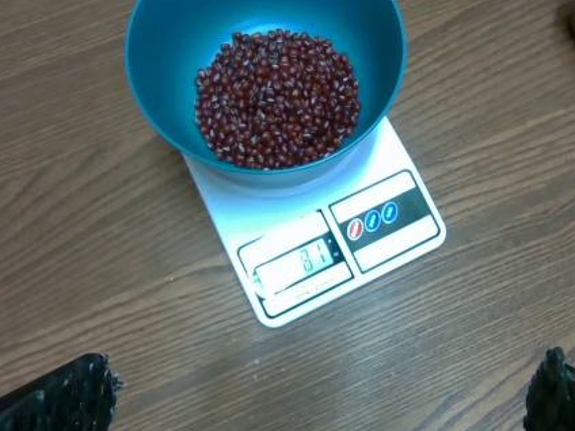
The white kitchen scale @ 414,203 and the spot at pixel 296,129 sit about 10.2 centimetres from each other.
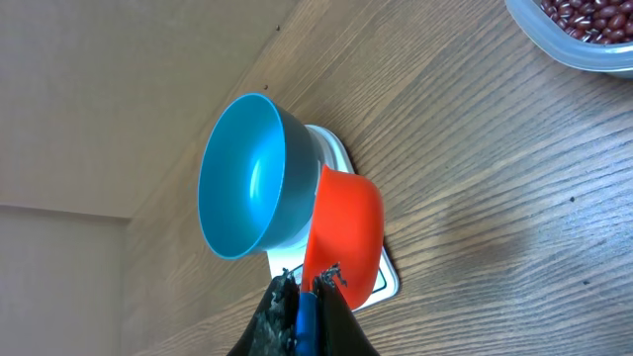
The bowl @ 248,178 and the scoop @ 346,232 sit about 29.9 centimetres from each other.
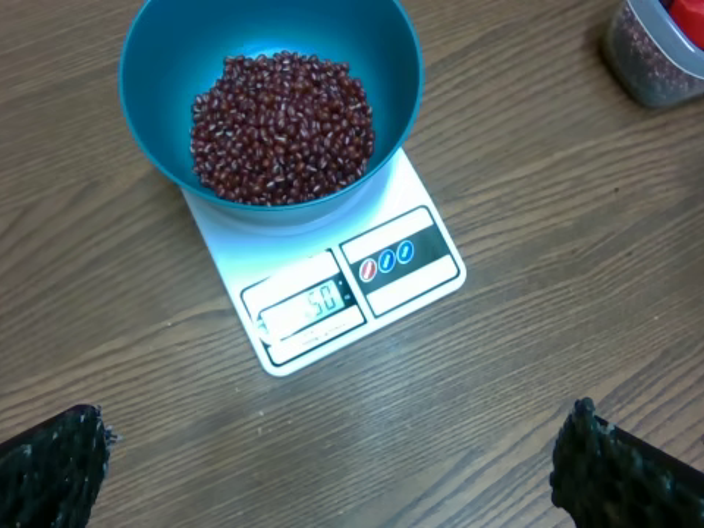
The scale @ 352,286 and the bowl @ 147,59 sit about 18.5 centimetres from each other.
